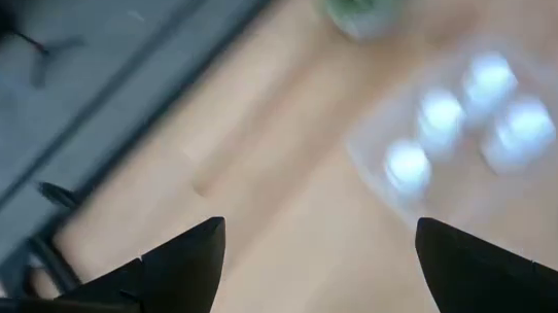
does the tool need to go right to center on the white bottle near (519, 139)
yep
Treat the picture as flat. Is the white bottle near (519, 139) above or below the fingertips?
The white bottle near (519, 139) appears above the fingertips in the picture.
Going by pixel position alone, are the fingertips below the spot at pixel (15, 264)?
Nope.
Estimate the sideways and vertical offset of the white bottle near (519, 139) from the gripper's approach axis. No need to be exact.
It's 0.22 metres right and 0.02 metres down.
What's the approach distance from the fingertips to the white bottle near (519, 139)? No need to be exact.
The white bottle near (519, 139) is 0.21 metres ahead.
